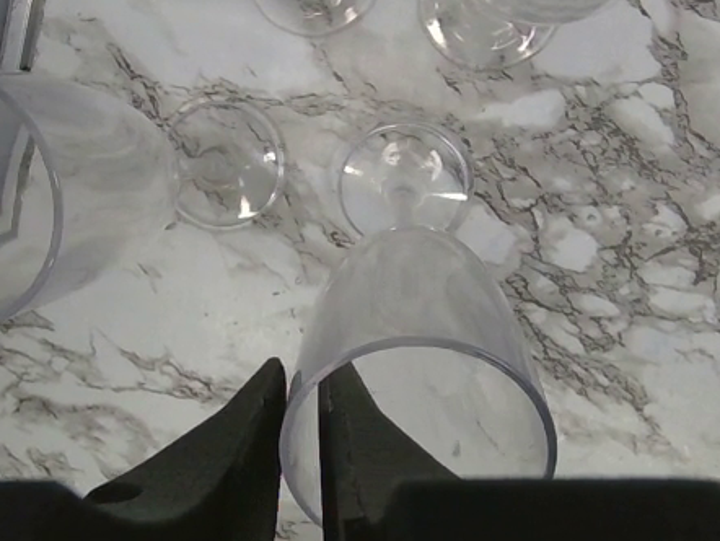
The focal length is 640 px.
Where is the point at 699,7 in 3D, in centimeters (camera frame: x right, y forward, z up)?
(15.5, 30.0, 12.0)

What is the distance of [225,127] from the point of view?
32.2 cm

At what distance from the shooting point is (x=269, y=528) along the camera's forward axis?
0.376 feet

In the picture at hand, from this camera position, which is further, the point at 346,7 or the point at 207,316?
the point at 207,316

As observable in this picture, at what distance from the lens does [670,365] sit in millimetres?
332

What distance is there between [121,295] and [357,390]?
0.260 metres

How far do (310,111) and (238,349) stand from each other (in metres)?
0.131

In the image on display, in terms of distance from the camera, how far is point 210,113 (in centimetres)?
32.1

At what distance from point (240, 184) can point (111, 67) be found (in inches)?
3.43

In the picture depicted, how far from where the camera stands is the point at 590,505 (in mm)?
33

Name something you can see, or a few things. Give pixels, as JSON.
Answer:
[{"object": "clear wine glass", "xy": [419, 365]}]

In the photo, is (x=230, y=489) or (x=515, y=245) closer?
(x=230, y=489)

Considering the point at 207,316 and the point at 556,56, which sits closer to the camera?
the point at 556,56

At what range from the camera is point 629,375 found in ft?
1.095

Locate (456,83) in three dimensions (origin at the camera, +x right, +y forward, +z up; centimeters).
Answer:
(4.6, 31.2, 9.0)

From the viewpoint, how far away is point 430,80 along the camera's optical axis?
313 mm

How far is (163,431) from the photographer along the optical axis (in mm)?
356

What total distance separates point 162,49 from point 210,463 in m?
0.282
